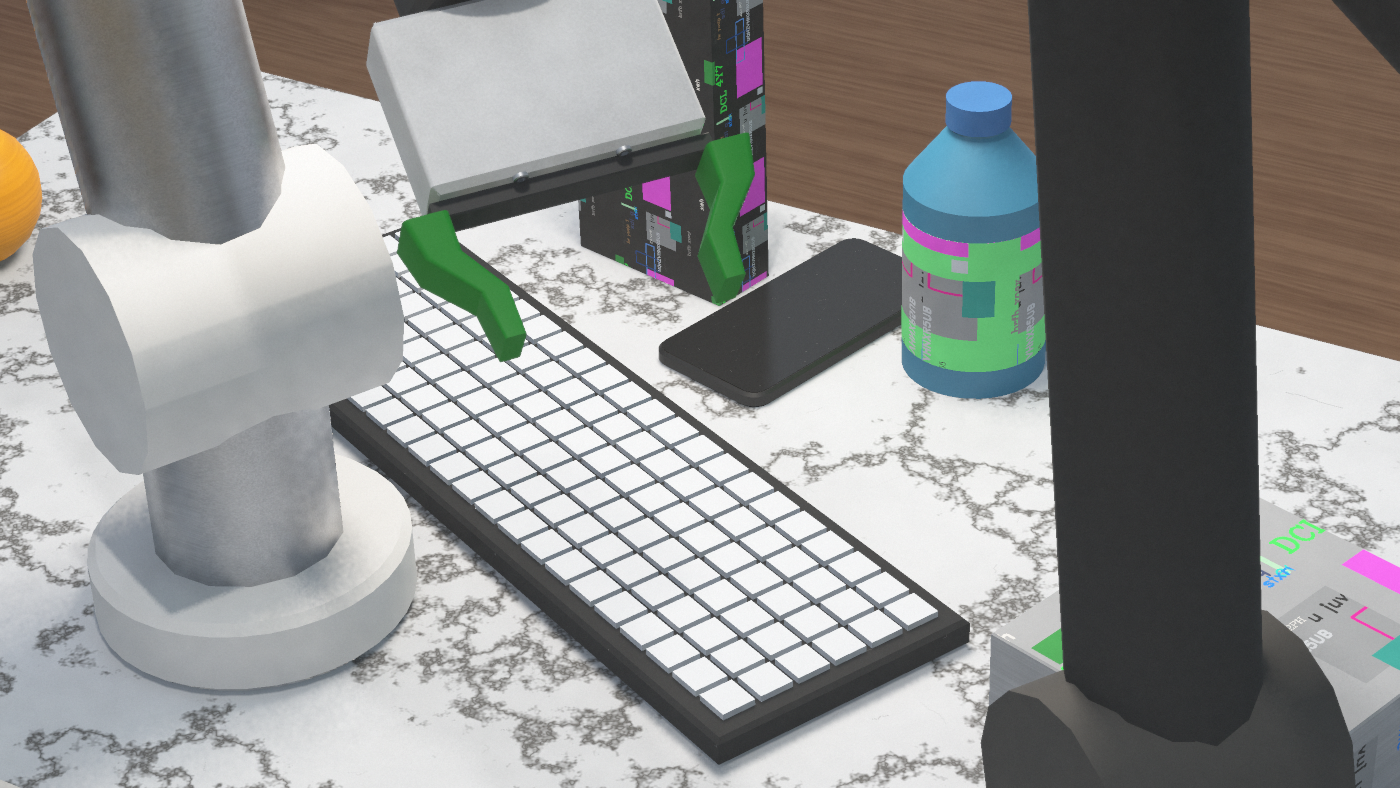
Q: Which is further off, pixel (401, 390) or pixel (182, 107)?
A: Pixel (401, 390).
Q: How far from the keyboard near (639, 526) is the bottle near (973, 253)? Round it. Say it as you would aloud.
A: Twenty-one centimetres.
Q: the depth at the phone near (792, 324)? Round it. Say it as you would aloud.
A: One hundred forty-seven centimetres.
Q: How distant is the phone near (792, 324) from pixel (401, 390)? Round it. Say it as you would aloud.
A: Twenty centimetres.
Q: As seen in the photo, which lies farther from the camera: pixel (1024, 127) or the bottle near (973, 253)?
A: Pixel (1024, 127).
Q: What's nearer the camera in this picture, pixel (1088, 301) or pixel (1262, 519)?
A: Pixel (1088, 301).
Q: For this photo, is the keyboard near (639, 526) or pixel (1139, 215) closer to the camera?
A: Pixel (1139, 215).
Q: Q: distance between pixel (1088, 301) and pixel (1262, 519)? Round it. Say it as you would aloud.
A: Thirty-seven centimetres.
